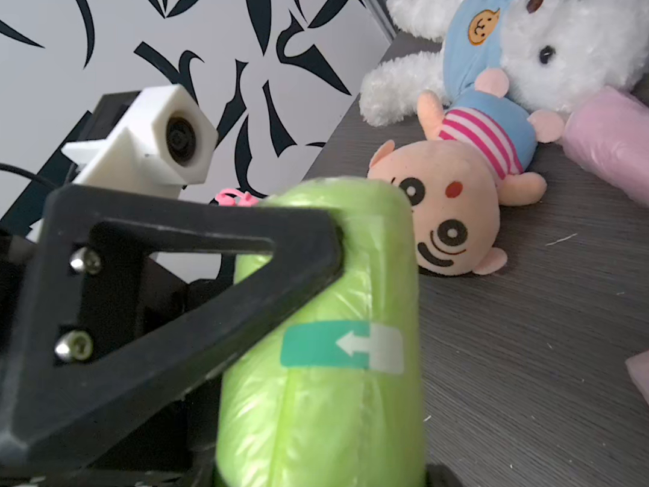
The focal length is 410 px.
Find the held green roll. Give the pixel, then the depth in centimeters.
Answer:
[320,389], 8.6 centimeters

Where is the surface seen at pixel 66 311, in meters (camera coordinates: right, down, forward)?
(-0.064, 0.016, 0.100)

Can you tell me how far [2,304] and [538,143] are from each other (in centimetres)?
41.8

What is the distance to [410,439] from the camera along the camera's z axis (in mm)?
86

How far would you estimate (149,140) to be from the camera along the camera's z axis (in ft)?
0.541

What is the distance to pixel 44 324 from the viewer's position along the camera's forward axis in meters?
0.097

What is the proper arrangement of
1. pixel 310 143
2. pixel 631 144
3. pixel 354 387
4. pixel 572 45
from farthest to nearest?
1. pixel 310 143
2. pixel 572 45
3. pixel 631 144
4. pixel 354 387

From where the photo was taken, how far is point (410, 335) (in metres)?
0.096

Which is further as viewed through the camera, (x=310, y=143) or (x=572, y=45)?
(x=310, y=143)

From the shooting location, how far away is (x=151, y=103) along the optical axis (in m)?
0.170

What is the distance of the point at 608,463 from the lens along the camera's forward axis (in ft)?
0.767

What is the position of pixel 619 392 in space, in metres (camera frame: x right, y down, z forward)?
(0.183, 0.086, 0.248)

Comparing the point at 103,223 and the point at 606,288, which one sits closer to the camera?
the point at 103,223

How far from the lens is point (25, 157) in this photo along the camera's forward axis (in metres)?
0.533

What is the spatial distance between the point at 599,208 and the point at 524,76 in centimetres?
12.2

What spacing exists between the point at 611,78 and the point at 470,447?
28.2 cm

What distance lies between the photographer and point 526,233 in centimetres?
34.9
